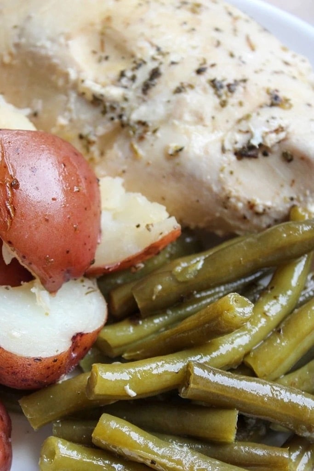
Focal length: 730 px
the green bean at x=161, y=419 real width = 8 mm
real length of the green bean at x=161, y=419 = 49 mm
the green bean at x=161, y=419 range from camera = 197 mm
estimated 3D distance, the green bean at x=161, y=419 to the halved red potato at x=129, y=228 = 55 mm
